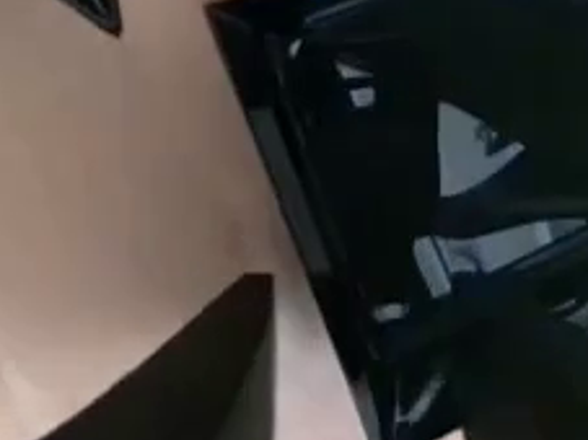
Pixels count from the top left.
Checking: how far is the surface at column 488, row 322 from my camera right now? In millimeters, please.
94
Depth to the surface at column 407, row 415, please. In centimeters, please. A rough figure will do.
12
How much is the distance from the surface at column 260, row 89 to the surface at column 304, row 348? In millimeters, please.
39
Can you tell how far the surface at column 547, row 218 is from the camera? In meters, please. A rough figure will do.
0.11
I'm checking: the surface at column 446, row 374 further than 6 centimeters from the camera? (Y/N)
Y
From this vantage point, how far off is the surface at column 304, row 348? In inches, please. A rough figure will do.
5
